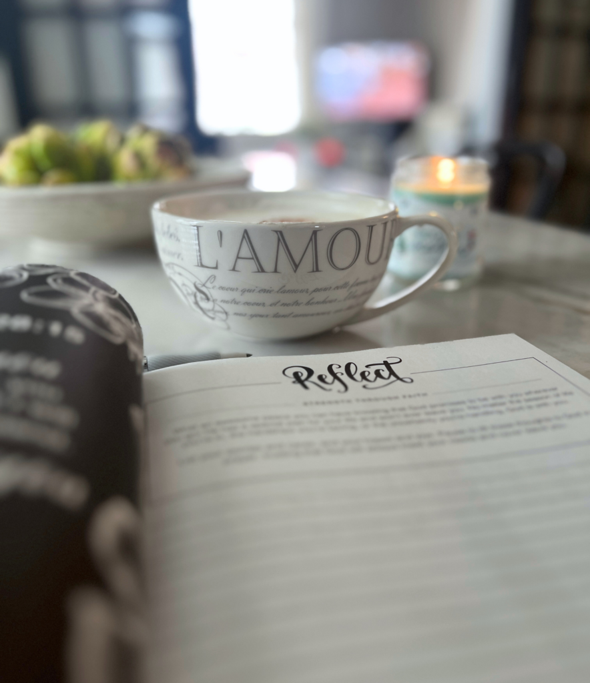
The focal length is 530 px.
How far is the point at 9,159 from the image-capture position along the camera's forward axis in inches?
21.7

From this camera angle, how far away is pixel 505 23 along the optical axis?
7.18 ft

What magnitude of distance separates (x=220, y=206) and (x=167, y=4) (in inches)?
86.3

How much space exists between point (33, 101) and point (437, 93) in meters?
2.23

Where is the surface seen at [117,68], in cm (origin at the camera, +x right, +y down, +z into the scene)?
(-73, -112, 216)

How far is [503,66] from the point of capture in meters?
2.21

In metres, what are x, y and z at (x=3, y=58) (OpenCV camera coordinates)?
(-1.09, -1.06, 1.96)

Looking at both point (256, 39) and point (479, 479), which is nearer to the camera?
point (479, 479)

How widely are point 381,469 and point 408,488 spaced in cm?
1

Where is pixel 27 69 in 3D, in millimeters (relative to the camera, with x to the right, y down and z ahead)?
(-1028, -1046, 2018)

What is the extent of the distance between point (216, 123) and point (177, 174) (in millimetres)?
2587

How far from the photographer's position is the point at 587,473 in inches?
8.4

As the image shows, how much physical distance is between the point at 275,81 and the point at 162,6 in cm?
100

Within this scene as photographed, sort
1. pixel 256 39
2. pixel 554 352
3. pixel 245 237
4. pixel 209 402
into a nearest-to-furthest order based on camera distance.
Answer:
pixel 209 402 < pixel 245 237 < pixel 554 352 < pixel 256 39

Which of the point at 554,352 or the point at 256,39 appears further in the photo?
the point at 256,39

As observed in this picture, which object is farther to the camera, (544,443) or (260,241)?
(260,241)

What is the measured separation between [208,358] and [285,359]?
51 mm

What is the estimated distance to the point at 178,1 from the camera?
213cm

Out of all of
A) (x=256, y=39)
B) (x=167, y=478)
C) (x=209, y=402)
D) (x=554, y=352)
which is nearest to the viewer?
(x=167, y=478)

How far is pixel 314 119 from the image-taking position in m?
3.13

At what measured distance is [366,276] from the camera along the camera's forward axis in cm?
33

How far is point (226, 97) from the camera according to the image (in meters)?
2.89

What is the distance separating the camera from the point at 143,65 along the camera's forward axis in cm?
217
